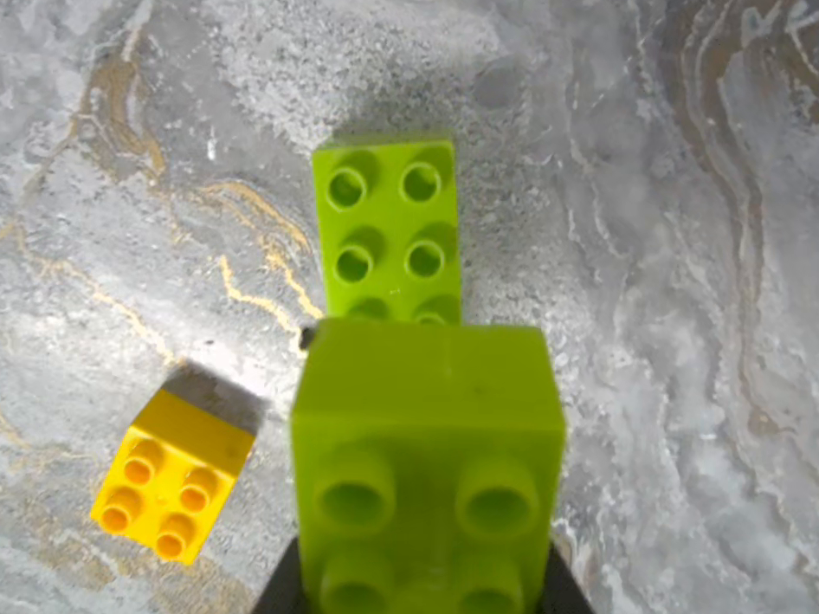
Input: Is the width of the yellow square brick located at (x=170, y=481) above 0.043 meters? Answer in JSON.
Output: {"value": false}
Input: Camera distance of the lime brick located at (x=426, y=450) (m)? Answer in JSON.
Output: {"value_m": 0.069}
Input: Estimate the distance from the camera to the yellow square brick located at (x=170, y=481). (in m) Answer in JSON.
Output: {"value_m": 0.160}
